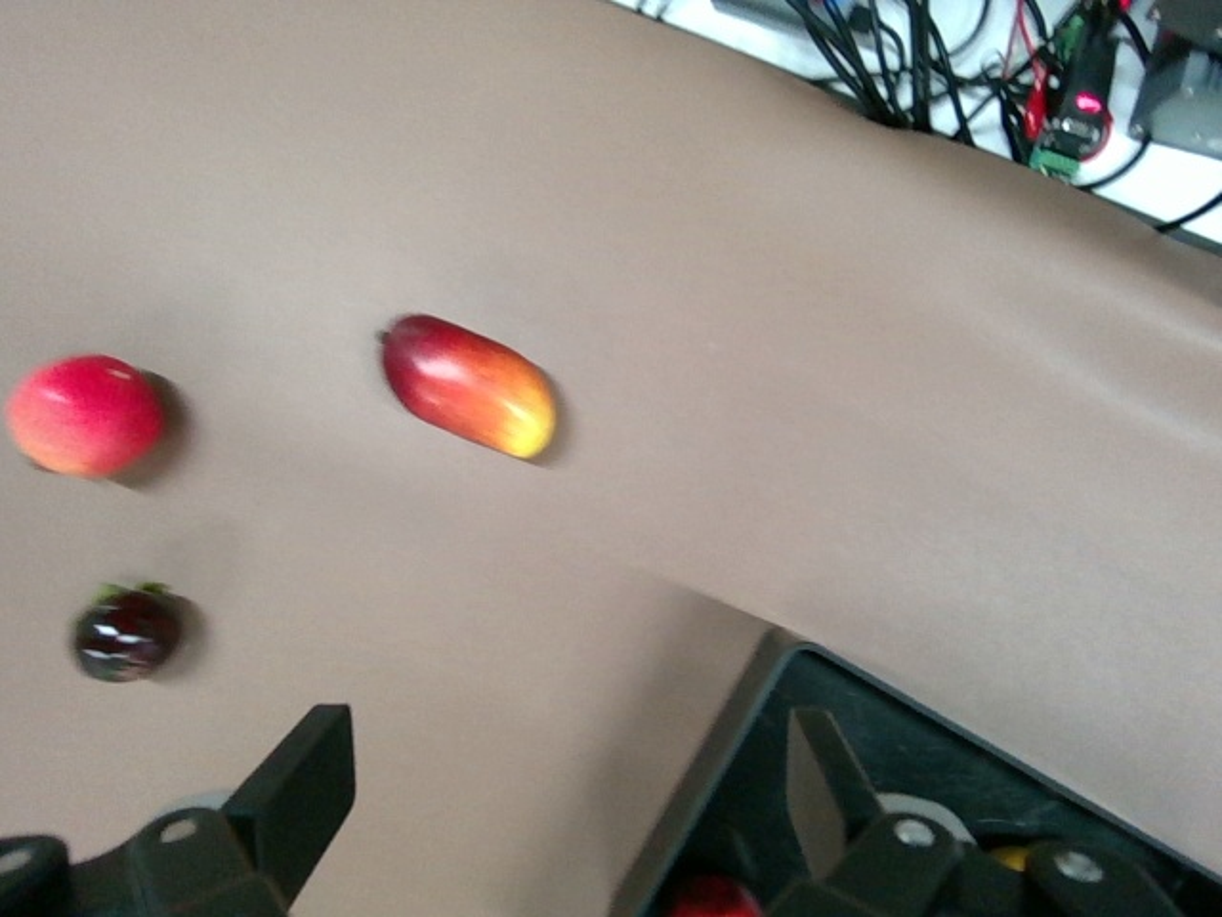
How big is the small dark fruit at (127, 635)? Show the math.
True span ≈ 5.6 cm
Edges: (127, 591), (127, 681)
Span in the image = 681 - 591 = 90 px
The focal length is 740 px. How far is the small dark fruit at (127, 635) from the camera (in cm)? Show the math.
Depth = focal length × true span / span in the image = 740 × 5.6 / 90 = 46.0 cm
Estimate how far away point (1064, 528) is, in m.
0.472
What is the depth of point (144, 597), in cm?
48.0
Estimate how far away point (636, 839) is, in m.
0.485
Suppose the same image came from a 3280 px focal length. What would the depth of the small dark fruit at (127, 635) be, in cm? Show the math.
Depth = focal length × true span / span in the image = 3280 × 5.6 / 90 = 204.1 cm
